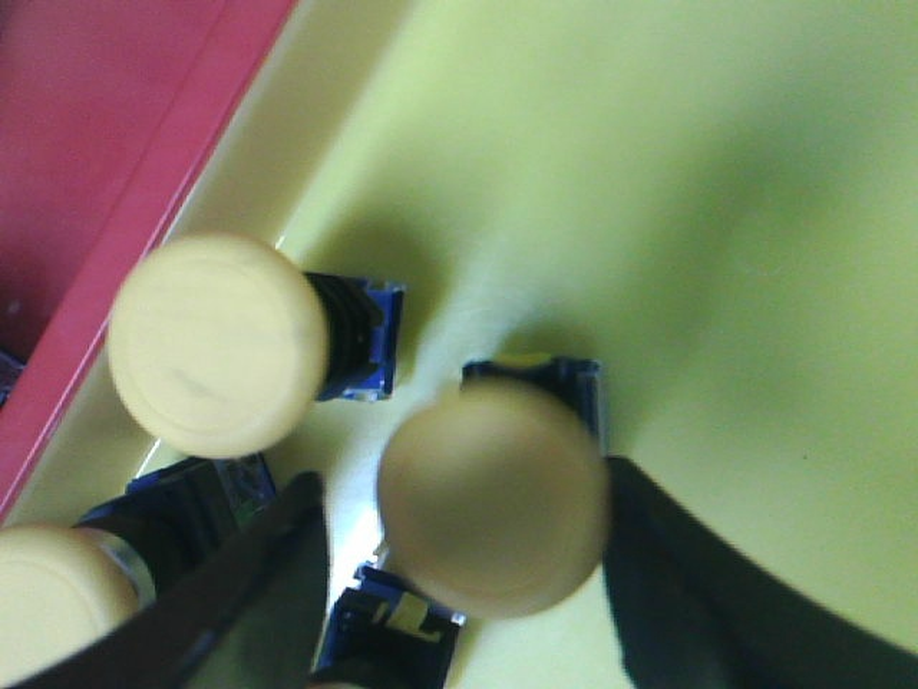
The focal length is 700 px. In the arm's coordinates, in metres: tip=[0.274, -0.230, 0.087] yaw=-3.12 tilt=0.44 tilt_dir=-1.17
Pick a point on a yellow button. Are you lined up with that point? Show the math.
Yellow button: pixel (491, 498)
Spot straight below the gripper: (472, 521)
Offset right in the picture: about 0.004 m
Offset up in the picture: about 0.005 m
Picture right, in the arm's axes = (cos(yaw), sin(yaw)) = (cos(-3.12), sin(-3.12)) = (-1.000, -0.022)
Picture up, in the arm's axes = (-sin(yaw), cos(yaw)) = (0.022, -1.000)
Move = offset right * picture right + offset up * picture up = 0.004 * (-1.000, -0.022) + 0.005 * (0.022, -1.000) = (-0.004, -0.005) m
Target = tip + move = (0.274, -0.230) + (-0.004, -0.005) = (0.270, -0.235) m
Length of the move = sqrt((-0.004)^2 + (-0.005)^2) = 0.006 m
Lined up (within 0.02 m)? 0.006 < 0.02, so yes
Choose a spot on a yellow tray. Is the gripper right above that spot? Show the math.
Yellow tray: pixel (719, 187)
Spot straight below the gripper: (472, 521)
Offset right in the picture: about 0.052 m
Offset up in the picture: about 0.069 m
Picture right, in the arm's axes = (cos(yaw), sin(yaw)) = (cos(-3.12), sin(-3.12)) = (-1.000, -0.022)
Picture up, in the arm's axes = (-sin(yaw), cos(yaw)) = (0.022, -1.000)
Move = offset right * picture right + offset up * picture up = 0.052 * (-1.000, -0.022) + 0.069 * (0.022, -1.000) = (-0.050, -0.070) m
Target = tip + move = (0.274, -0.230) + (-0.050, -0.070) = (0.224, -0.300) m
Length of the move = sqrt((-0.050)^2 + (-0.070)^2) = 0.086 m
Lined up (within 0.02 m)? 0.086 >= 0.02, so no
